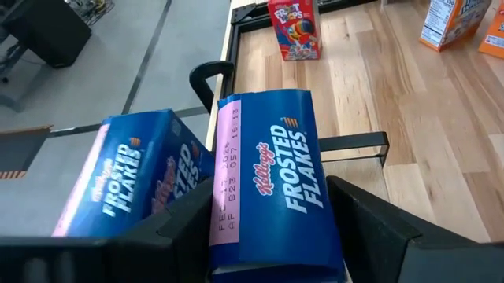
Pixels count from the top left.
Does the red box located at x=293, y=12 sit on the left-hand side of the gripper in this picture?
nope
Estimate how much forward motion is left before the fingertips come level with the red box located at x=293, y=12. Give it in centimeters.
Around 37.6 centimeters to go.
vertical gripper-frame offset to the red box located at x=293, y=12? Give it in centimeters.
Looks like 11.6 centimeters up.
